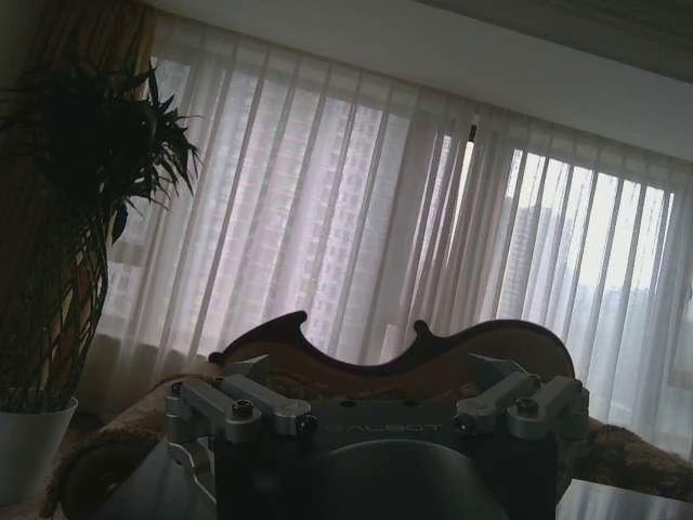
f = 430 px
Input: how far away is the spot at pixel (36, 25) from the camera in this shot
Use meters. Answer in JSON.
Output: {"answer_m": 2.21}
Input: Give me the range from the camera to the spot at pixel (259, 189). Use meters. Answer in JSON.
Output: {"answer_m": 2.48}
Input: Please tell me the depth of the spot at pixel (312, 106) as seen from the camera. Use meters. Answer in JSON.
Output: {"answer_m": 2.53}
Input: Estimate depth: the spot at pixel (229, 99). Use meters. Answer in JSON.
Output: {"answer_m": 2.49}
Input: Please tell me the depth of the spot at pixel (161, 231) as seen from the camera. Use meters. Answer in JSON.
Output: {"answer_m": 2.43}
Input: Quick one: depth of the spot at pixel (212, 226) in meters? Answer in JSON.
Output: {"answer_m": 2.45}
